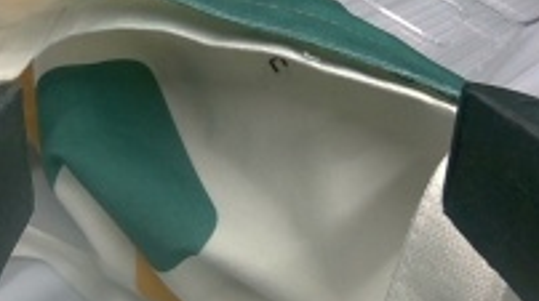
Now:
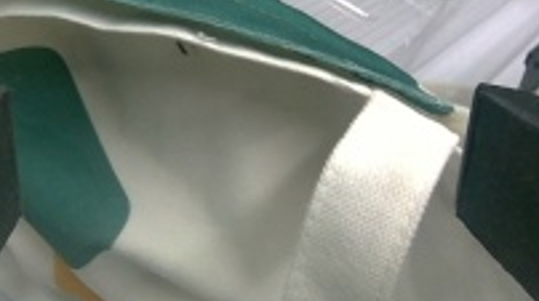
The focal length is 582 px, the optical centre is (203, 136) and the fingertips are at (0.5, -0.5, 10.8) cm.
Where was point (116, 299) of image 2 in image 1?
out of view
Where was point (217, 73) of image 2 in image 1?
[307, 90]
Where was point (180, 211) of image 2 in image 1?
[267, 223]
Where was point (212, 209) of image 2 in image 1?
[298, 223]
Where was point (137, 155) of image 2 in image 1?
[225, 167]
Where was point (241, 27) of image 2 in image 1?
[345, 49]
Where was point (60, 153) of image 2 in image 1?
[148, 161]
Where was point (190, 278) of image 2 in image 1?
[276, 288]
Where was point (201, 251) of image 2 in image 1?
[287, 263]
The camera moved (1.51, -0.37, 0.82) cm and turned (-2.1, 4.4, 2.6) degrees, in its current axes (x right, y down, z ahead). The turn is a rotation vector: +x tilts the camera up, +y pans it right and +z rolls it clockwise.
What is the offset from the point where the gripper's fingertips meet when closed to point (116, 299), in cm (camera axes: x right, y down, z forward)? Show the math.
Match in image 1: out of view, so can't triangulate
Estimated depth ≈ 20.9 cm
Right of the camera = (x - centre x) * depth / focal length = (116 - 203) * 20.9 / 582 = -3.1 cm
Down from the camera = (y - centre y) * depth / focal length = (299 - 136) * 20.9 / 582 = 5.9 cm
Offset = (right, down, depth) - fingertips = (-3.1, 5.9, 20.9) - (0.5, -0.5, 10.8) = (-3.6, 6.4, 10.1) cm
Is that point where the fingertips would close? no
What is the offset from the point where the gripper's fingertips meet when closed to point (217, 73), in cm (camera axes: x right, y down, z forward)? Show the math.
Match in image 1: (307, 90)
Lens distortion: small
Without the rotation = (307, 90) rotated by (2.1, -4.4, -2.6) degrees = (259, 65)
Disparity in x = 259 - 217 = 42 px
Pixels from centre = 259 - 203 = 56 px
Depth = (focal length * move right - pixels from centre * move ahead) / disparity = (582 * 1.51 - 56 * 0.82) / 42 = (878.82 - 45.92) / 42 = 832.9 / 42 = 19.8 cm
Right of the camera = (x - centre x) * depth / focal length = (217 - 203) * 19.8 / 582 = 0.5 cm
Down from the camera = (y - centre y) * depth / focal length = (73 - 136) * 19.8 / 582 = -2.1 cm
Offset = (right, down, depth) - fingertips = (0.5, -2.1, 19.8) - (0.5, -0.5, 10.8) = (0.0, -1.6, 9.0) cm
Is that point where the fingertips would close? no
